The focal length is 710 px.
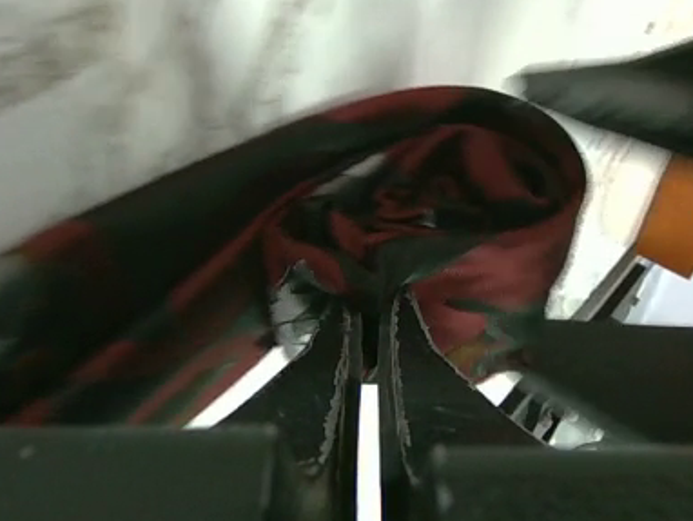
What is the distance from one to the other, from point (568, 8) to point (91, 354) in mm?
179

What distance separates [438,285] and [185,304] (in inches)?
1.89

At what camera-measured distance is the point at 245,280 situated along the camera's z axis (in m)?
0.144

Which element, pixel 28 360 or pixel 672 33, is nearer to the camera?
pixel 28 360

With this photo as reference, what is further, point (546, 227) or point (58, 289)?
point (546, 227)

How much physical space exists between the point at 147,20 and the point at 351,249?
0.186ft

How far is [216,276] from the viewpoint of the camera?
0.136 metres

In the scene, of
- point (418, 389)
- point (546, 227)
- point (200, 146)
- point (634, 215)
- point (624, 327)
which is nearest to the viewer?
point (418, 389)

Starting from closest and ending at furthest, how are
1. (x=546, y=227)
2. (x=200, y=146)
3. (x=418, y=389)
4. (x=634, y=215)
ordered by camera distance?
(x=418, y=389)
(x=200, y=146)
(x=546, y=227)
(x=634, y=215)

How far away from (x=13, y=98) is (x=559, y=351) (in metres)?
0.147

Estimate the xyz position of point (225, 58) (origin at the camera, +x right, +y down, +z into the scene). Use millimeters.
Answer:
(-20, -33, 116)

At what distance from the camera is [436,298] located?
14.1 centimetres

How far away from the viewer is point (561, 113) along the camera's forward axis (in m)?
0.144

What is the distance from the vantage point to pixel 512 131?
0.516 ft

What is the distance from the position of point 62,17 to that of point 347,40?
0.062 m

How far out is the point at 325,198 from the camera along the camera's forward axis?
0.478 ft

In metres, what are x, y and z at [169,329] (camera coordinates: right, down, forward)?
(-0.032, 0.012, 0.132)

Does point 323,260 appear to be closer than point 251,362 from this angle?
Yes

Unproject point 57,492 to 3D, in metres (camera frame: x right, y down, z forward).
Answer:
(-0.013, 0.011, 0.034)

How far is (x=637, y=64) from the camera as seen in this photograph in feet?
0.494

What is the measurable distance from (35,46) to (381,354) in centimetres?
6.4

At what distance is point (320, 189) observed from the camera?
0.146 metres

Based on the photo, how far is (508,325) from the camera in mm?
152
